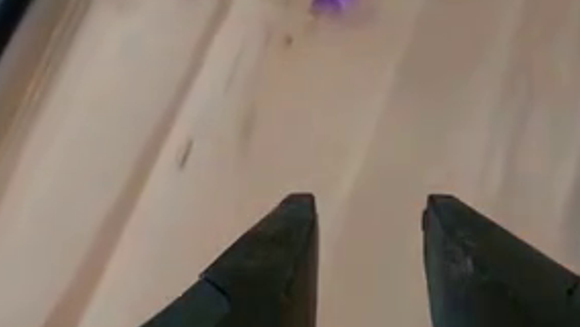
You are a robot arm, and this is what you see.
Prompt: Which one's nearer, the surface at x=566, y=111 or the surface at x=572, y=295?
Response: The surface at x=572, y=295

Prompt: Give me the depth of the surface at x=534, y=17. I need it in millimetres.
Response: 308 mm

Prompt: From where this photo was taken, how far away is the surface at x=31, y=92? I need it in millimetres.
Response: 320 mm

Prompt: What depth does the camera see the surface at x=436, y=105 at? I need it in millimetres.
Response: 302 mm

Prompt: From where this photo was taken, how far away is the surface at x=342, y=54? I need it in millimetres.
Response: 311 mm

